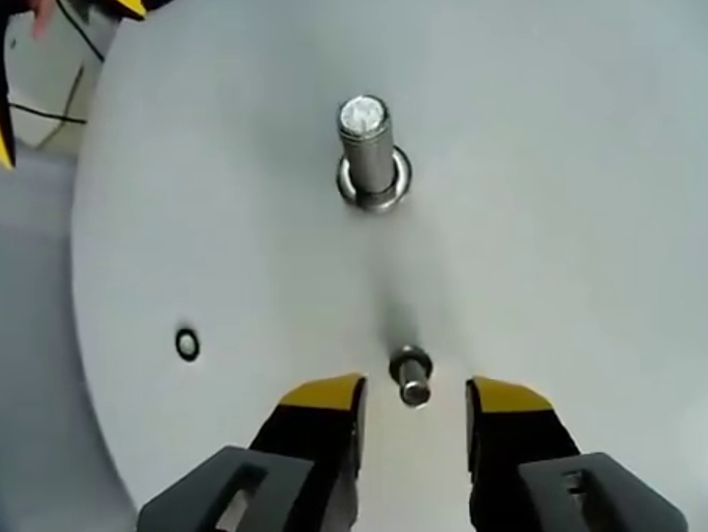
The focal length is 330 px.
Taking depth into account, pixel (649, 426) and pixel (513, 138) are 20 centimetres apart.
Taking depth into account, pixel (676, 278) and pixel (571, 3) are 24 centimetres apart.
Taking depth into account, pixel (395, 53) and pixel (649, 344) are 24 centimetres apart.
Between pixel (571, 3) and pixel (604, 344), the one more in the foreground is pixel (604, 344).
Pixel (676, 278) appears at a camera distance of 13 centimetres.
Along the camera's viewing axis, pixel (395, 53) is 18 centimetres out.
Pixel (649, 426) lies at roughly 12 centimetres from the camera.
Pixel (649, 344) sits 13 centimetres from the camera.
